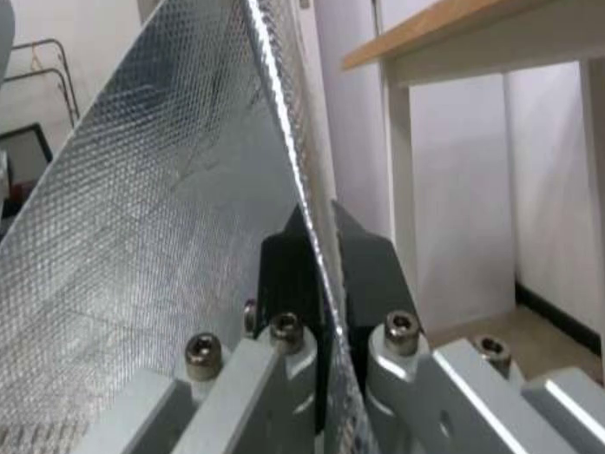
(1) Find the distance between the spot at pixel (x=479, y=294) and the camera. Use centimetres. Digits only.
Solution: 148.1
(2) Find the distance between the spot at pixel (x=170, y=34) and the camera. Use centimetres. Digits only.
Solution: 14.1
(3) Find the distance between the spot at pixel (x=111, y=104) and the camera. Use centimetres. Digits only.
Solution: 14.5
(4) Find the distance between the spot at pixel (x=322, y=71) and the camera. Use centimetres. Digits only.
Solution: 129.3
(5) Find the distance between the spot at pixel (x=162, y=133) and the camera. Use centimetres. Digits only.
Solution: 15.2
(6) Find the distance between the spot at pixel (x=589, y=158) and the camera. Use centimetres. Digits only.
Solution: 96.8
